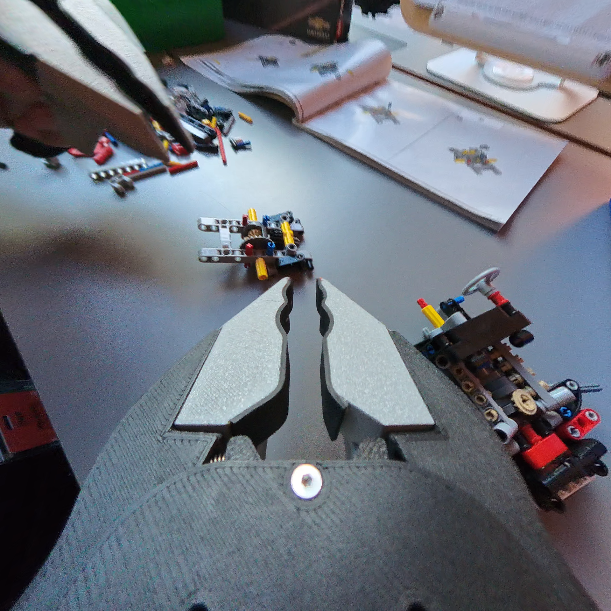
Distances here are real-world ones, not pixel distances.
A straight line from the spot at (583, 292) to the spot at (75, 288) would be 0.405 metres long.
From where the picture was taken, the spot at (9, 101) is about 0.170 metres away.
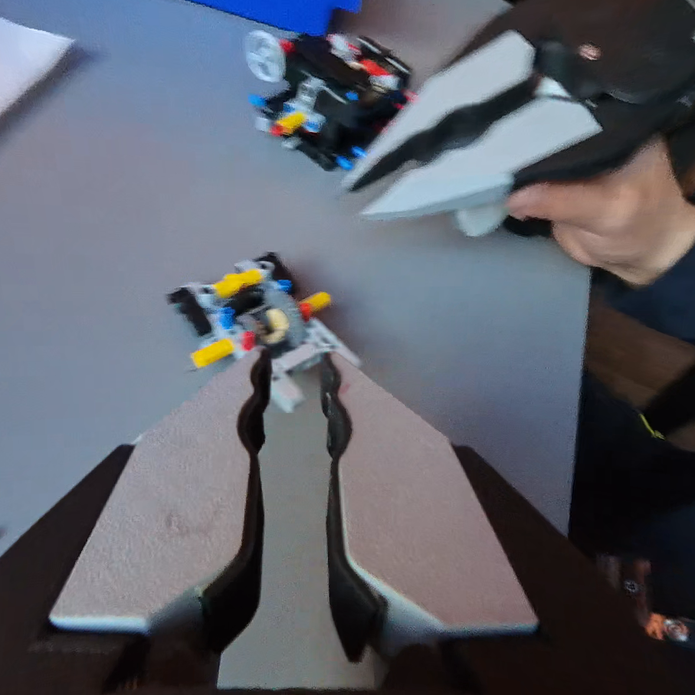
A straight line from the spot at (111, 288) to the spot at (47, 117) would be 0.121 metres long.
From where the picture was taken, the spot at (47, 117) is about 0.264 metres away.
